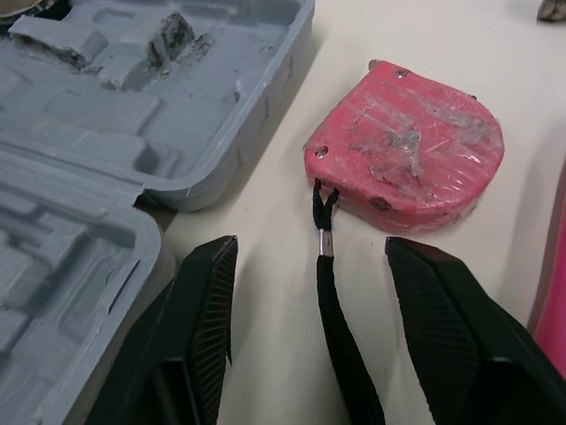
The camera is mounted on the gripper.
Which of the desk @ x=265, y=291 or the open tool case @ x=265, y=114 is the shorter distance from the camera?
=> It's the desk.
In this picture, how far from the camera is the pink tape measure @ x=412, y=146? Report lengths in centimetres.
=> It's roughly 11.3 centimetres from the lens.
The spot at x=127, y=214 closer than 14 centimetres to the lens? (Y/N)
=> Y
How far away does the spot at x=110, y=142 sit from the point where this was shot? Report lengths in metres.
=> The depth is 0.127 metres.
